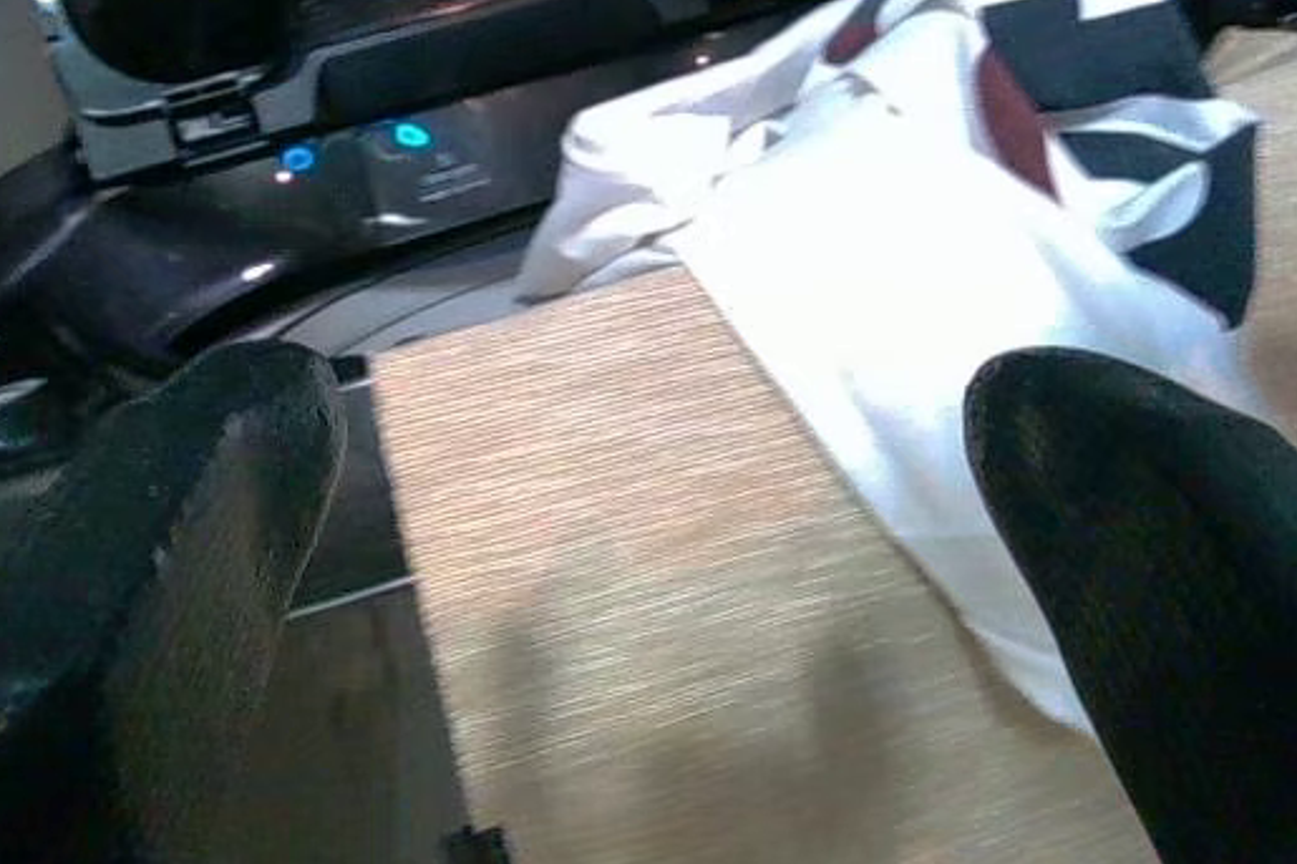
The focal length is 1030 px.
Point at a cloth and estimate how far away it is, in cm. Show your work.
Location: (870, 185)
Edges: (818, 439), (1169, 4)
Size in the image = sqrt((1169 - 818)^2 + (439 - 4)^2) = 559 px
Actual size: about 13.5 cm
Depth = focal length * actual size / size in the image = 1030 * 13.5 / 559 = 24.9 cm
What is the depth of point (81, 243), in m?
0.51
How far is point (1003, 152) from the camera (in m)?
0.24
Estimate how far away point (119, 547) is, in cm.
6.3
